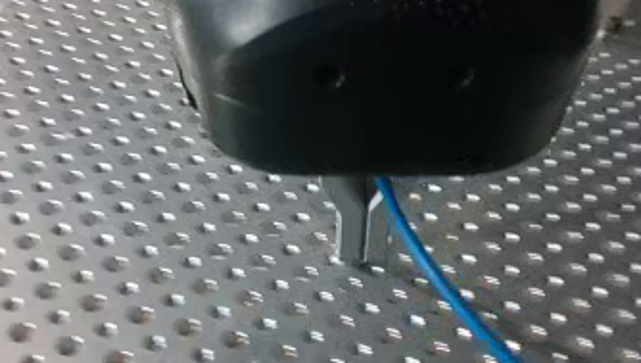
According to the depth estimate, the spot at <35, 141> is 298 mm from the camera.
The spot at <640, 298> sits 267 mm from the camera.
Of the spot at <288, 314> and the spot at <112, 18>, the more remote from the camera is the spot at <112, 18>.
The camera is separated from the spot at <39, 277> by 245 mm.
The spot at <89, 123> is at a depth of 310 mm.
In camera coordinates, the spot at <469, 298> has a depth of 258 mm.
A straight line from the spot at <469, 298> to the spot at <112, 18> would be 275 mm long.
